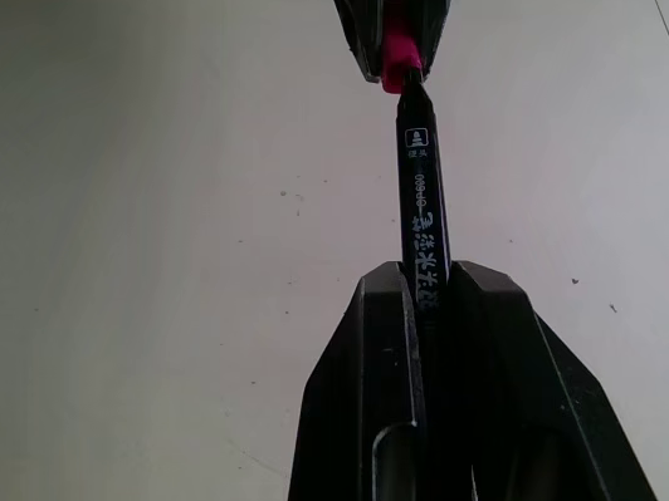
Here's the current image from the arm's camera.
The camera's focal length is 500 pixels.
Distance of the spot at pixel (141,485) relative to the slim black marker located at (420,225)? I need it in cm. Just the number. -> 12.9
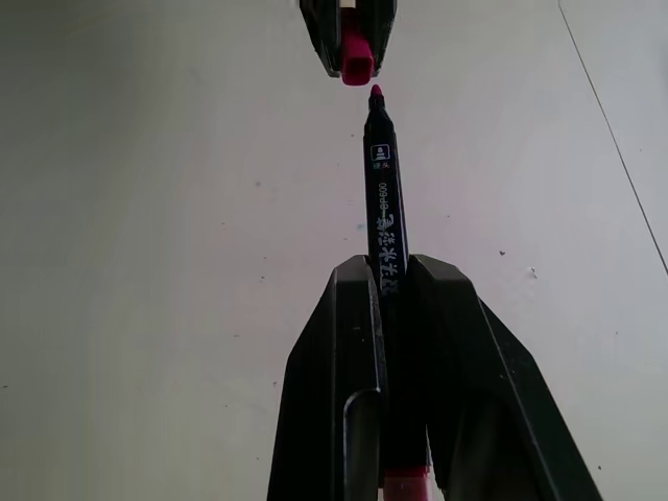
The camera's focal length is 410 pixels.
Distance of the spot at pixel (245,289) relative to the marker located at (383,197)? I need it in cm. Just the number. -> 10.8
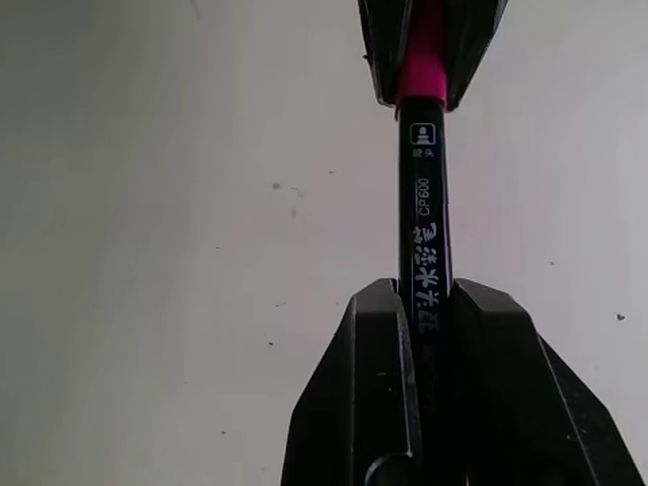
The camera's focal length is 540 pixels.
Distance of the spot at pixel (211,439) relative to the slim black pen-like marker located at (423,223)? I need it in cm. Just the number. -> 9.6
